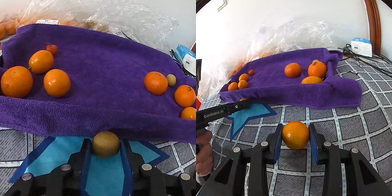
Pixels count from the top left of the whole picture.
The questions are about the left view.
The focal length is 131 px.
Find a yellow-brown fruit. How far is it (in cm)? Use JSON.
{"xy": [105, 144], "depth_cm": 11.1}
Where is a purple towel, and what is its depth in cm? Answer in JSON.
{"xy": [107, 80], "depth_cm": 19.1}
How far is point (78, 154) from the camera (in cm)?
9.3
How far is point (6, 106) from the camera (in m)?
0.09
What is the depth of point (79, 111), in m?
0.11
